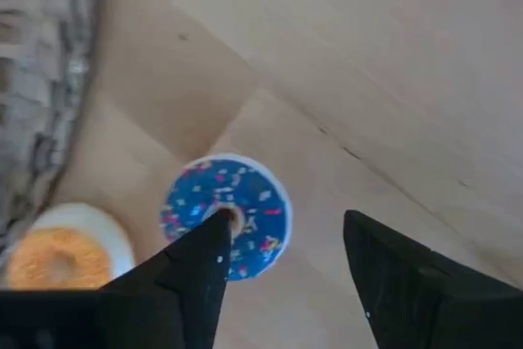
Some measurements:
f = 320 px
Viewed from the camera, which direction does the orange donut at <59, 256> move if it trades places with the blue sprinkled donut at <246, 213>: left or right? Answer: Right
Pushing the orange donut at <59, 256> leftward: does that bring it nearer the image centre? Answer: No
